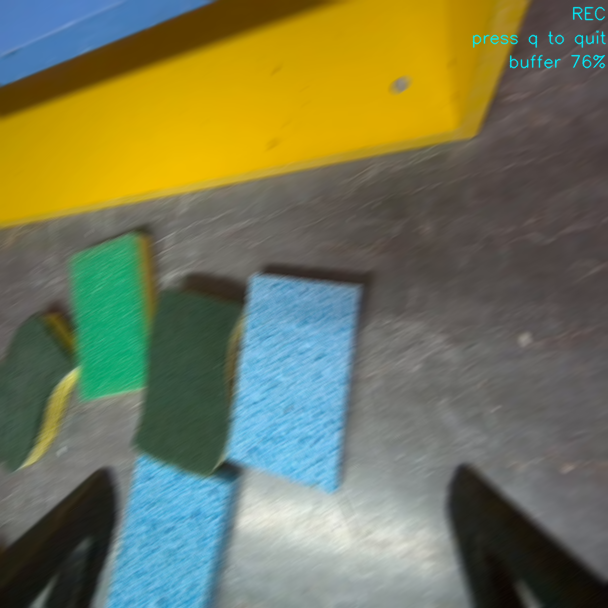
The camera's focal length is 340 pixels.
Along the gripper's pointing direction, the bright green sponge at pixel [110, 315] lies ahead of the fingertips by 17.3 cm.
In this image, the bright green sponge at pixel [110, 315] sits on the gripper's left.
